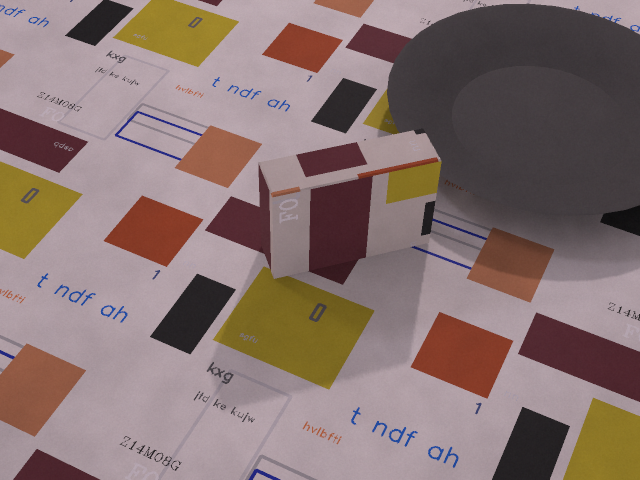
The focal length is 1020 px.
Which of the two, the plate at (x=527, y=106) or the box at (x=347, y=202), is further from the camera?
Answer:
the plate
Depth ordering question: point (x=597, y=162) in front of point (x=307, y=164) relative to the camera?
Answer:
no
Give the 3D distance separating the plate at (x=527, y=106) and point (x=440, y=65). Report lengths in cm.
Answer:
around 6.0 cm
How far is it from the box at (x=347, y=202) over to point (x=597, y=162), in cm?
Answer:
around 17.3 cm
Is point (x=440, y=65) nearer the camera than point (x=384, y=203), or is it the reverse?
Answer:
point (x=384, y=203)
